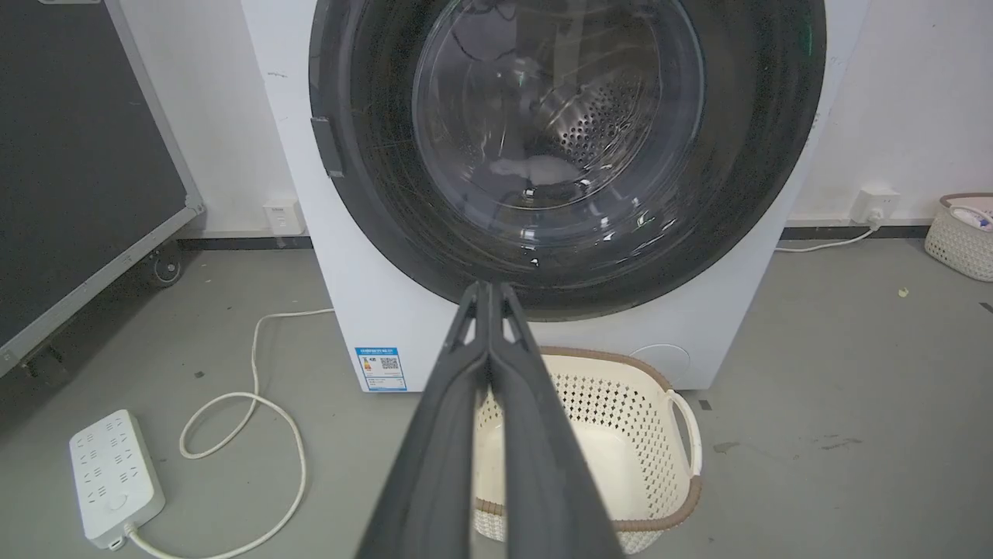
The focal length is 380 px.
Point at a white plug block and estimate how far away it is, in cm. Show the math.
Location: (877, 199)
Endpoints: (866, 223), (885, 185)
Span in pixels = √((885 − 866)² + (223 − 185)²) = 42 px
Real span ≈ 11.2 cm
Distance from the camera = focal length × real span / span in pixels = 380 × 11.2 / 42 = 101.3 cm
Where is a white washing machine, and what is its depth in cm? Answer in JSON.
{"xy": [553, 146], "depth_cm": 45.8}
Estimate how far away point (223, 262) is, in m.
1.134
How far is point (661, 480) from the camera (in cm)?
48.5
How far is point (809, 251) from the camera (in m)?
1.044
